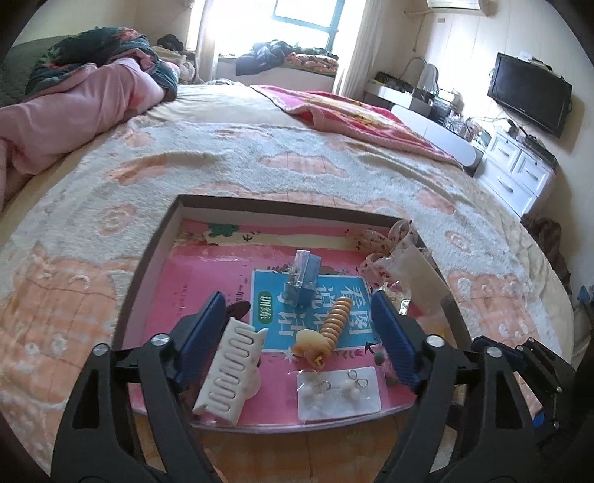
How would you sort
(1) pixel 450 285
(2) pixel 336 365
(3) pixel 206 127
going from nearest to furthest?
1. (2) pixel 336 365
2. (1) pixel 450 285
3. (3) pixel 206 127

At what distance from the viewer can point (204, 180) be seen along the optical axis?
341 mm

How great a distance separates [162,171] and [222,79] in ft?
6.954

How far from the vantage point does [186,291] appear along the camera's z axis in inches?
7.56

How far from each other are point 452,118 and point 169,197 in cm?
235.4

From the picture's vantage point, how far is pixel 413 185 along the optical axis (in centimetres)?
49.3

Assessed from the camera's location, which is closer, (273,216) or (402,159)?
(273,216)

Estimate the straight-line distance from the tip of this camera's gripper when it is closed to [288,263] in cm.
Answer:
11.3

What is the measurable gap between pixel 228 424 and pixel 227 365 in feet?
0.129

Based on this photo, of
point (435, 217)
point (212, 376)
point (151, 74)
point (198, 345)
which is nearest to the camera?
point (198, 345)

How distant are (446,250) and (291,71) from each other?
2.646m

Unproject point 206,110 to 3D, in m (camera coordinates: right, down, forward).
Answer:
(-0.316, -0.447, 0.677)

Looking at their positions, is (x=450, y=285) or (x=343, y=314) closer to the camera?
(x=343, y=314)

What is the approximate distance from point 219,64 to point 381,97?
6.121 ft

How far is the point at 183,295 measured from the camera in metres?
0.189

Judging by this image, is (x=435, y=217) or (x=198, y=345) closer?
(x=198, y=345)

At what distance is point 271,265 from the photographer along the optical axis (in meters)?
0.236

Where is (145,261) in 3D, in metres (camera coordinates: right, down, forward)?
(-0.132, 0.021, 0.169)

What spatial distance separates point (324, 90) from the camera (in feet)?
7.682

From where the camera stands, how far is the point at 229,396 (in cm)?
10.7

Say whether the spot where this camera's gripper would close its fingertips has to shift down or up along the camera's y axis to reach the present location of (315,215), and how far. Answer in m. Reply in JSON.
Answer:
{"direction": "up", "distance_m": 0.061}

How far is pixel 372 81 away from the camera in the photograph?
227.1 centimetres

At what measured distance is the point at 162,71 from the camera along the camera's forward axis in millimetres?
693

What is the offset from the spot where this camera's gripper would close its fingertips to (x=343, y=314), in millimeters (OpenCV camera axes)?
(41, 33, 61)

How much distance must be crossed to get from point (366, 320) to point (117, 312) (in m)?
0.242

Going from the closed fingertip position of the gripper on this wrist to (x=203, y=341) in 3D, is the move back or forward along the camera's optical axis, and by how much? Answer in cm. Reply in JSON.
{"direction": "back", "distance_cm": 5.2}

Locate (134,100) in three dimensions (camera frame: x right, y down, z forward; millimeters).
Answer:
(-519, -440, 498)
